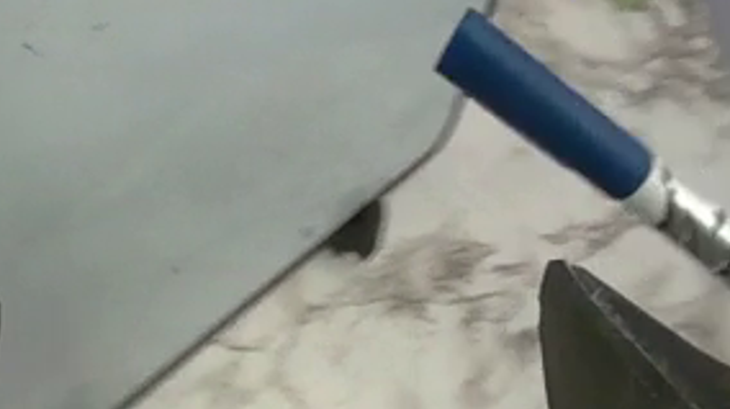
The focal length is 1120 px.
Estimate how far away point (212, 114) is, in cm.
33.7
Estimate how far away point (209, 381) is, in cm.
44.8
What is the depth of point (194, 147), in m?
0.338
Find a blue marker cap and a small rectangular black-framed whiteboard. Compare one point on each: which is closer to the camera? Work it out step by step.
Blue marker cap: pixel (487, 65), depth: about 17.6 cm
Small rectangular black-framed whiteboard: pixel (160, 86), depth: about 30.5 cm
Compare the depths: 17.6 < 30.5
Closer: blue marker cap
